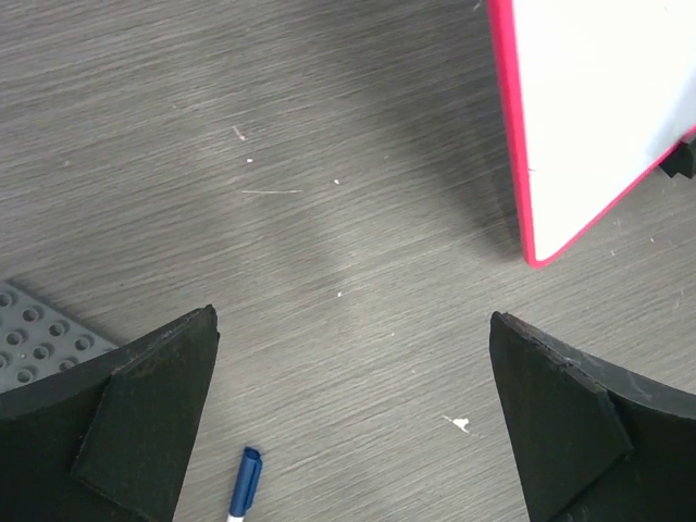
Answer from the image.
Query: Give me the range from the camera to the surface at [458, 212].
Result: 31.8 centimetres
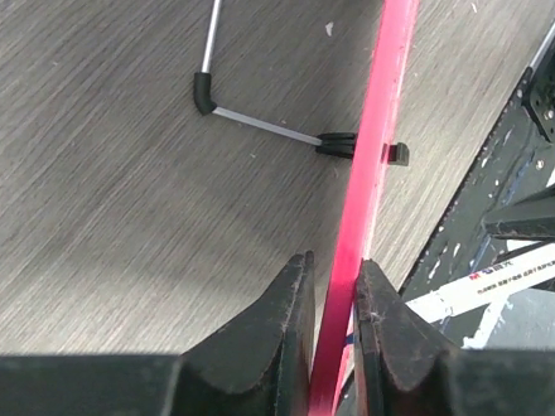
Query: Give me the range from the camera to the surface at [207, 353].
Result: 8.4 centimetres
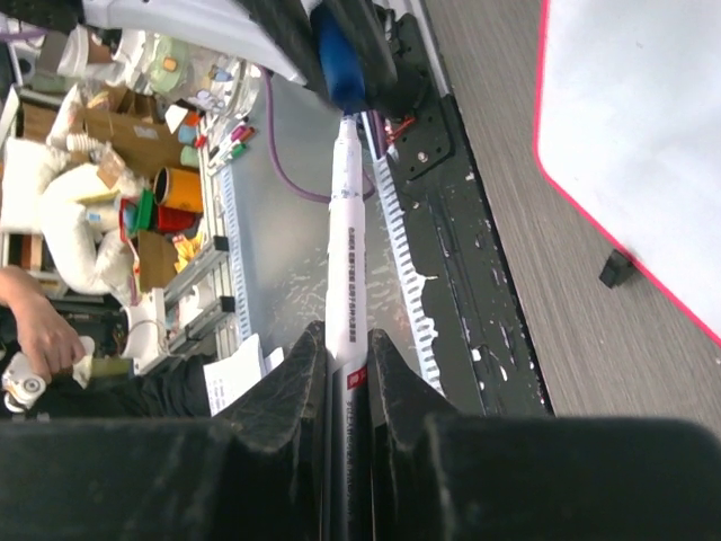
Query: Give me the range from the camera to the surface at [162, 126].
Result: 294.0 centimetres
